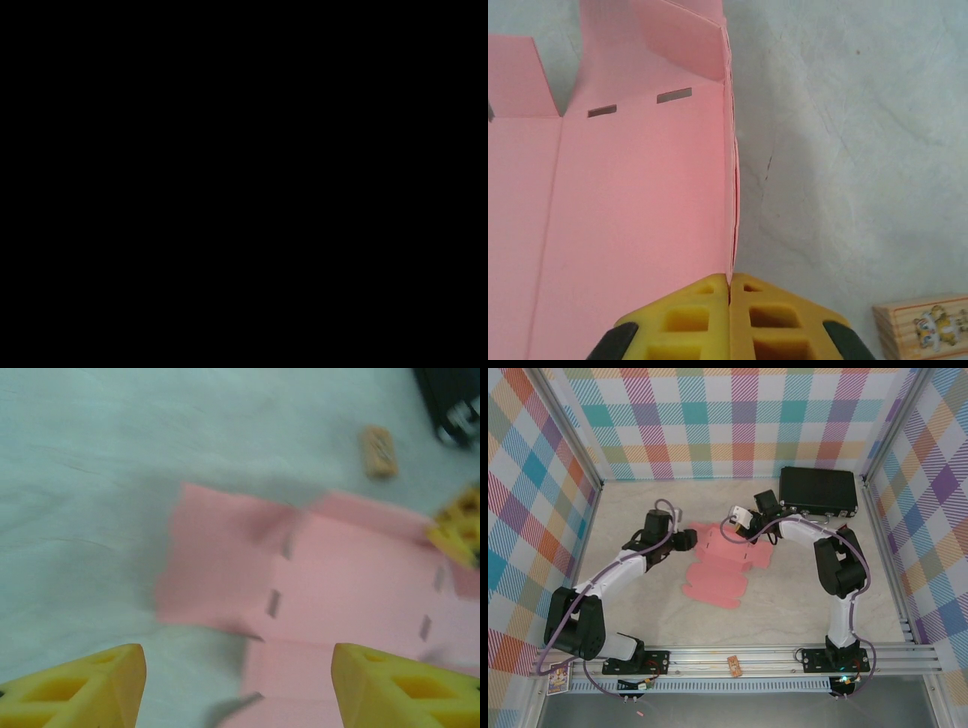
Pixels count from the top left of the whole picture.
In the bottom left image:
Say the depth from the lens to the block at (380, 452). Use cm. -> 31.9cm
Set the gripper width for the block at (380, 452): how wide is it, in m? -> 0.036m
